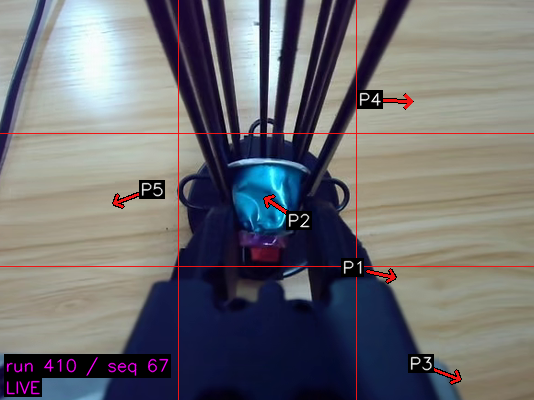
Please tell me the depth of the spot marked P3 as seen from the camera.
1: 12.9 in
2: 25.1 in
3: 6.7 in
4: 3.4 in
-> 3: 6.7 in
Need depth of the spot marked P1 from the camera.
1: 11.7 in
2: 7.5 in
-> 2: 7.5 in
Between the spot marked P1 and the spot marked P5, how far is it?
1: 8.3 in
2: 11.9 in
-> 1: 8.3 in
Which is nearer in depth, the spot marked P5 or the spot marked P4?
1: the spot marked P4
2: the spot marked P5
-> 2: the spot marked P5
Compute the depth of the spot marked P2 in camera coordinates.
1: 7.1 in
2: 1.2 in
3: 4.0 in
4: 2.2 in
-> 3: 4.0 in
